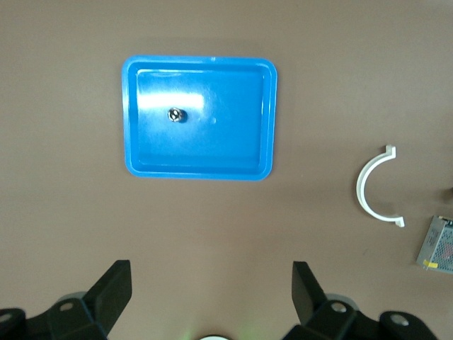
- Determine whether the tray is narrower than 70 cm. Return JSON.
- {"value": true}
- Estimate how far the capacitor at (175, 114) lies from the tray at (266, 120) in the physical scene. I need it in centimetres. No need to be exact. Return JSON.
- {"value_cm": 20}
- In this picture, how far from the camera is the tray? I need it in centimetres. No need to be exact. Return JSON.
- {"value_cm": 61}
